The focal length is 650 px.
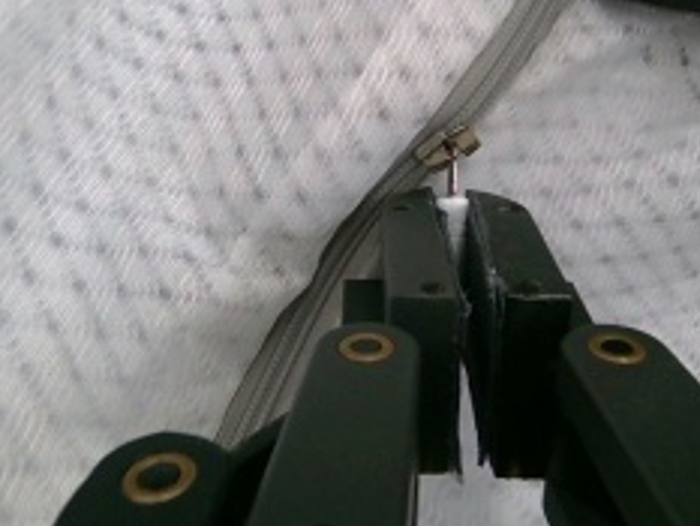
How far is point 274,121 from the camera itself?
0.430 ft

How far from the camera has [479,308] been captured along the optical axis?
8.9 cm

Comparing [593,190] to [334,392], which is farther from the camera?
[593,190]

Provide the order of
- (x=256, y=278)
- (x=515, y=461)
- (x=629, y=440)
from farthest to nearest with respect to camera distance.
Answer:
(x=256, y=278) > (x=515, y=461) > (x=629, y=440)

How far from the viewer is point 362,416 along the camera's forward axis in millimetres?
63

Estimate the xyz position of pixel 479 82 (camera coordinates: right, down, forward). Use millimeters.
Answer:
(28, -39, 138)

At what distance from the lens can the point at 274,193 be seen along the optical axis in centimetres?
13.1

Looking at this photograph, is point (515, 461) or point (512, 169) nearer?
point (515, 461)

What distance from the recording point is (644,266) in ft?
0.508

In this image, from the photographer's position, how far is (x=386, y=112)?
131 millimetres

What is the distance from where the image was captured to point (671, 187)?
151 mm

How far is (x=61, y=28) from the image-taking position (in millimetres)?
125

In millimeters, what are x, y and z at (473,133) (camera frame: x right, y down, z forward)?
(26, -28, 138)

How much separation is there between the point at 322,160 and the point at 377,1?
3.5 cm

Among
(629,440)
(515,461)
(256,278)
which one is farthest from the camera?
(256,278)

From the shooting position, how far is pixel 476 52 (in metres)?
0.131

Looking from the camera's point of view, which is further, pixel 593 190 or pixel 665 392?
pixel 593 190

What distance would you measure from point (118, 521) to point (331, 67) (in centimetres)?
9.9

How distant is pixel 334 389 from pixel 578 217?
0.099 metres

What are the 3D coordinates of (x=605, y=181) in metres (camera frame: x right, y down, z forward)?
(0.060, -0.019, 0.149)

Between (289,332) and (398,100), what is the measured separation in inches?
2.01

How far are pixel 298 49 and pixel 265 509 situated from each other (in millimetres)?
101
